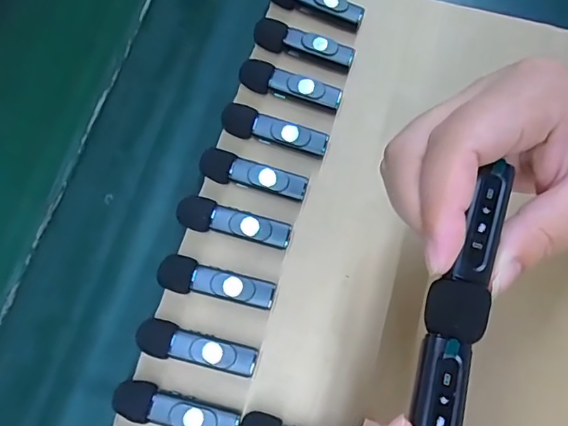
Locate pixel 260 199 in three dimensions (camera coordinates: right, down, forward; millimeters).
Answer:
(-14, -8, 299)

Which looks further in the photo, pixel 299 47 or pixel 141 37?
pixel 141 37

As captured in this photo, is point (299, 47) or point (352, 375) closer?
point (352, 375)

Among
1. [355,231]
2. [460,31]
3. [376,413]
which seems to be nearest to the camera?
[376,413]

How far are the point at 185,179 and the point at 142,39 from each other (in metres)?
0.116

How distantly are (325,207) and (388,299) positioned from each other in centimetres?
6.4

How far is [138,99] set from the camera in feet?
1.085

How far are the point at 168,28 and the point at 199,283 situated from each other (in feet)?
0.592

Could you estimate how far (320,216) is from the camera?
297mm

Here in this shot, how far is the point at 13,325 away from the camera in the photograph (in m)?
0.303

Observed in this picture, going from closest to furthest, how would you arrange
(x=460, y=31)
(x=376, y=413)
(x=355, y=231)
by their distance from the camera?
(x=376, y=413)
(x=355, y=231)
(x=460, y=31)

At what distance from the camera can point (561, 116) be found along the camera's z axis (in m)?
0.165

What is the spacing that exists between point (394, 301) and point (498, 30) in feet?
0.627

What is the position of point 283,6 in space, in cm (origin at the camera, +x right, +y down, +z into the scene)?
(0.0, -13.8, 33.4)

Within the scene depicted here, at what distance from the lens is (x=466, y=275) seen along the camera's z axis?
0.538 feet

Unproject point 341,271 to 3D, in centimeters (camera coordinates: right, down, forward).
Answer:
(3.3, 3.3, 28.9)

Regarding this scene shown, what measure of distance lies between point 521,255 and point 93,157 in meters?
0.259

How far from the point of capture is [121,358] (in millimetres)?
283

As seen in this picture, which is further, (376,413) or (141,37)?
(141,37)

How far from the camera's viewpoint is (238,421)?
0.261m

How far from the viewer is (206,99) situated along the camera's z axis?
0.318 meters

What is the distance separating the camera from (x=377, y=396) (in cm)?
26.8

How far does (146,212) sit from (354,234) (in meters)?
0.123
